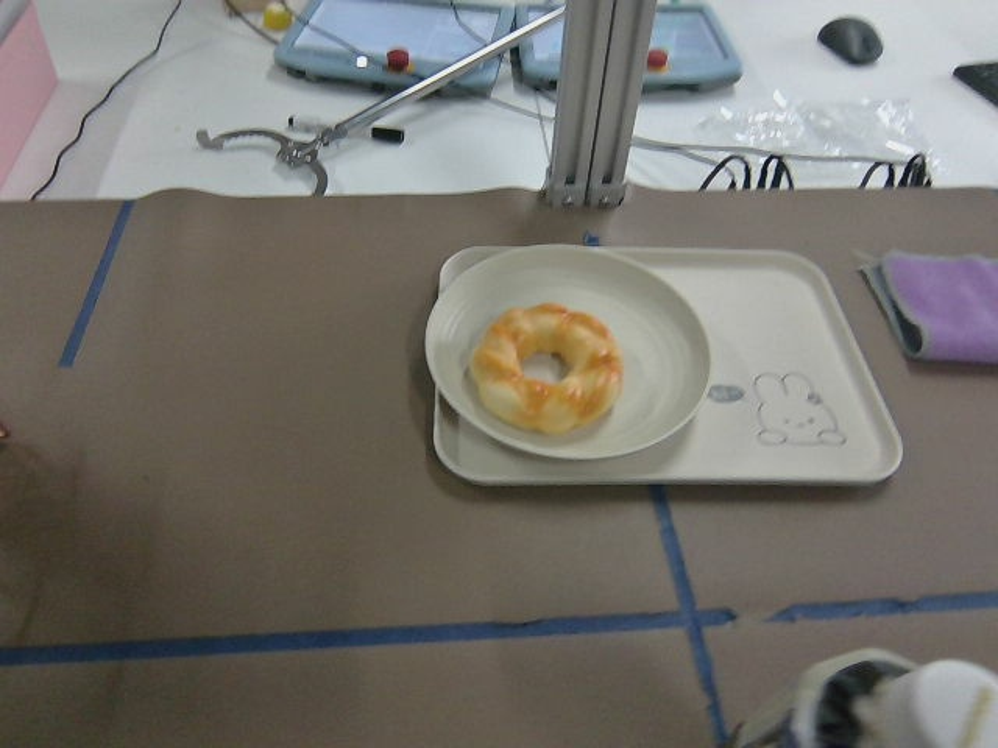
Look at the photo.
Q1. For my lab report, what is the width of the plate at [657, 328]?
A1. roughly 196 mm

